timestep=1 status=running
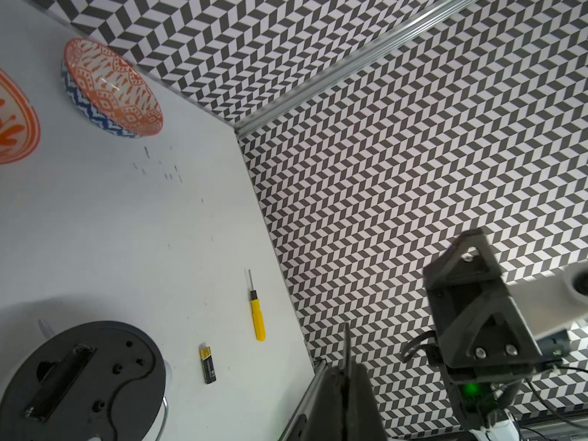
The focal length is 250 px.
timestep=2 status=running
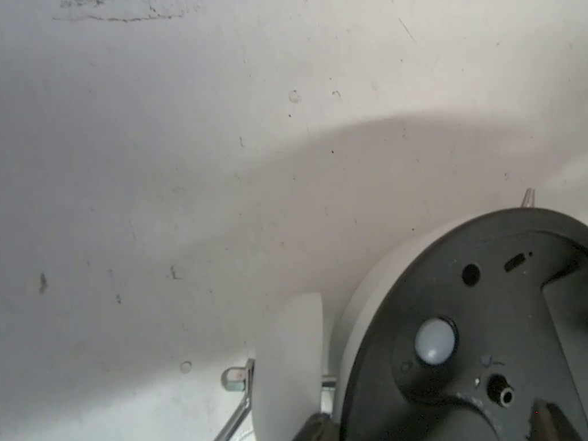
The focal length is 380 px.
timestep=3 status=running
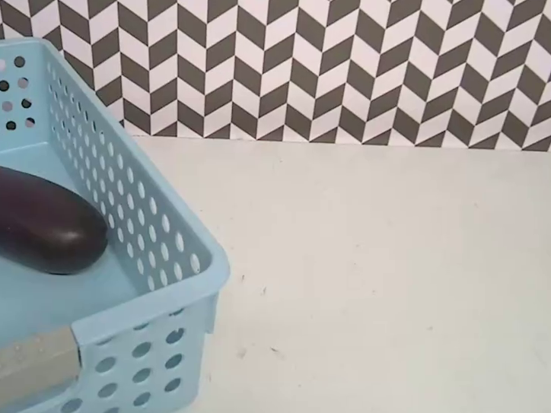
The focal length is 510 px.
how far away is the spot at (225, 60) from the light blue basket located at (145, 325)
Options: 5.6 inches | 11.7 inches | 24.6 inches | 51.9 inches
11.7 inches
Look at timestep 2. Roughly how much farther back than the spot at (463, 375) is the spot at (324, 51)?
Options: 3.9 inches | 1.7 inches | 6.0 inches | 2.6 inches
1.7 inches
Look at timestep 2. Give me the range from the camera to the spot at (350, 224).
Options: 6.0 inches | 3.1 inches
6.0 inches
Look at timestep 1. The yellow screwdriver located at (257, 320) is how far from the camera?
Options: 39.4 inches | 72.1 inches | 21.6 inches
21.6 inches
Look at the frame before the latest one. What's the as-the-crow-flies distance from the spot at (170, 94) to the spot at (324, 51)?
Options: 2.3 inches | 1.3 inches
2.3 inches
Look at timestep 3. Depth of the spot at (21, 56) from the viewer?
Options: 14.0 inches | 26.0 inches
14.0 inches
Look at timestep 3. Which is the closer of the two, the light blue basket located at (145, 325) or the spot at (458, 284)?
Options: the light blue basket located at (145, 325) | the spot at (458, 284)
the light blue basket located at (145, 325)
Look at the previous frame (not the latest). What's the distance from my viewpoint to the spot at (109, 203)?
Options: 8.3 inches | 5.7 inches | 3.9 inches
5.7 inches
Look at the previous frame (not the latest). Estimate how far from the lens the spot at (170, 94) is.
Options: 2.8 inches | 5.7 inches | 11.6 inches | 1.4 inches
5.7 inches
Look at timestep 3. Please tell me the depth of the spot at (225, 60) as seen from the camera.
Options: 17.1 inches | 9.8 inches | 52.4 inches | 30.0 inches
17.1 inches
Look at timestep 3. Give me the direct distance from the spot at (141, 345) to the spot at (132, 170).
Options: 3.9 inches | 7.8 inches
3.9 inches
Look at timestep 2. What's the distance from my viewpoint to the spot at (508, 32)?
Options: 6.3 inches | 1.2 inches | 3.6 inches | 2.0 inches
6.3 inches
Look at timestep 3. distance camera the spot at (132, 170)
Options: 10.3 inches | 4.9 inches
10.3 inches
